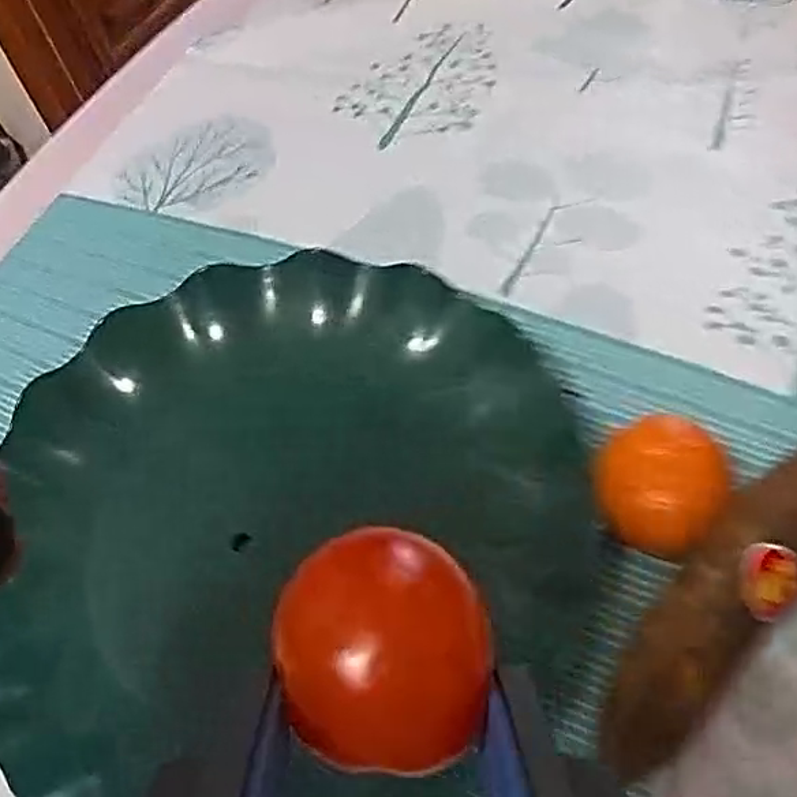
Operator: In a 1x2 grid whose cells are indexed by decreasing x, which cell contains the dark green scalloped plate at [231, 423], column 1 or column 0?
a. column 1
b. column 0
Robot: a
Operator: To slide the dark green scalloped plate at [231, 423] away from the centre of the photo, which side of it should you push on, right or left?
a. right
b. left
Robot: a
